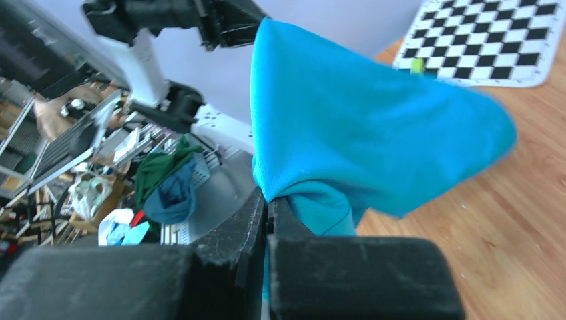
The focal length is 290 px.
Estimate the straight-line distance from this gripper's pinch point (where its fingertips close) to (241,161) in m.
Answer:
0.82

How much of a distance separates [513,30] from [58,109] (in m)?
1.81

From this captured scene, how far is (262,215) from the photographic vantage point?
4.17 inches

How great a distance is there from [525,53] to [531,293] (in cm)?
49.9

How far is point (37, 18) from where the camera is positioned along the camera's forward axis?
62.7cm

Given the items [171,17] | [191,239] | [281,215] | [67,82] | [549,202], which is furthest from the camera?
[191,239]

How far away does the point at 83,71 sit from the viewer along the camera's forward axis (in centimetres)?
72.3

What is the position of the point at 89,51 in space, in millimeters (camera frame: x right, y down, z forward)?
(-470, -263, 697)

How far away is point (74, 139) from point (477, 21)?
1117 mm

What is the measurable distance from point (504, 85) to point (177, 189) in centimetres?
90.3

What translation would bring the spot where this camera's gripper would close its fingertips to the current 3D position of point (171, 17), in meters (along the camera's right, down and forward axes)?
(-0.137, -0.204, 0.225)

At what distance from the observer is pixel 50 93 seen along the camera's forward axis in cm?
73.4

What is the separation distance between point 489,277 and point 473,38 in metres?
0.57

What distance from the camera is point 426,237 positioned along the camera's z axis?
21.29 inches

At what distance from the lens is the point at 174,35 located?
73.3 cm

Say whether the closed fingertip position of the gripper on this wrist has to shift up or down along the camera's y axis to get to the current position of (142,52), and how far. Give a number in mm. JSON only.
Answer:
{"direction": "up", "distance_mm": 195}

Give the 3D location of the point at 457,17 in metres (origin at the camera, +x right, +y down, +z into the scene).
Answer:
(0.481, -0.384, 0.769)

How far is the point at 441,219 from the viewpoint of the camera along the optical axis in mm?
544

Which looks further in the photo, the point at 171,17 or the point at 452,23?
the point at 452,23

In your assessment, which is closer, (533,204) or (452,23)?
(533,204)

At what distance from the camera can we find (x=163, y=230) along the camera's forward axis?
3.317 feet

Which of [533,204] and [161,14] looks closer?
[161,14]

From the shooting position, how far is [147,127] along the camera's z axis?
1483 millimetres

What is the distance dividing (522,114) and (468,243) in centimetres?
28.5

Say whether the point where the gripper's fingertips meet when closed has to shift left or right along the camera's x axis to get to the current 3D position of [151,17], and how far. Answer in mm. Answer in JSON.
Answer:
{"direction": "left", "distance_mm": 168}

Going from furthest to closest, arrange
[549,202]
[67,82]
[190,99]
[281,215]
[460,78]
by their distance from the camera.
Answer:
1. [67,82]
2. [460,78]
3. [190,99]
4. [549,202]
5. [281,215]

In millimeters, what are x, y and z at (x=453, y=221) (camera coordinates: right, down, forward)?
(324, 118, 531)
